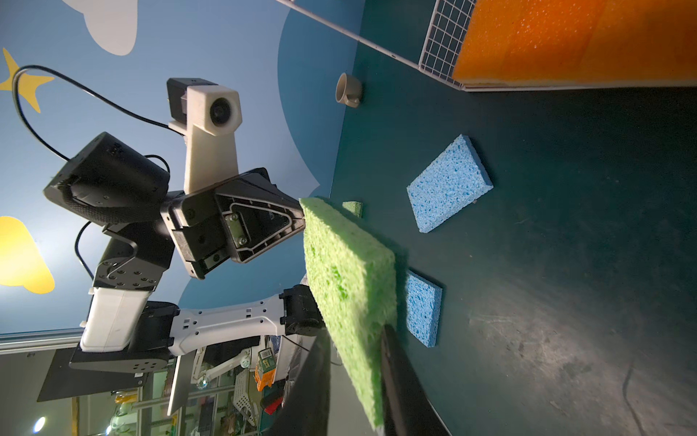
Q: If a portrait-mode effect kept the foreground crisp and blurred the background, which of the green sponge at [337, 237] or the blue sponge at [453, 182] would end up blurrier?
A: The blue sponge.
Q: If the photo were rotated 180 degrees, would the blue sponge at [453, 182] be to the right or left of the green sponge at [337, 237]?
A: Left.
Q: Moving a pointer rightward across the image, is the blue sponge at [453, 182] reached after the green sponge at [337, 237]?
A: Yes.
